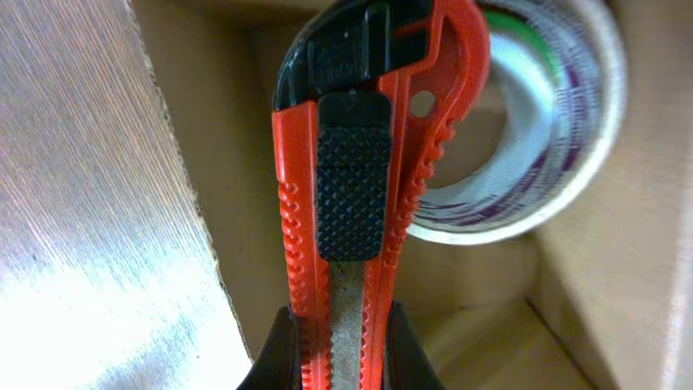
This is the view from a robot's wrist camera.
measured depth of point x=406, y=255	0.211 m.
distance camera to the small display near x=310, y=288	Small display not found.
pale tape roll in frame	Yes.
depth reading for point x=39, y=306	0.240 m.
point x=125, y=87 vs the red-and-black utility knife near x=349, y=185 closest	The red-and-black utility knife near x=349, y=185.
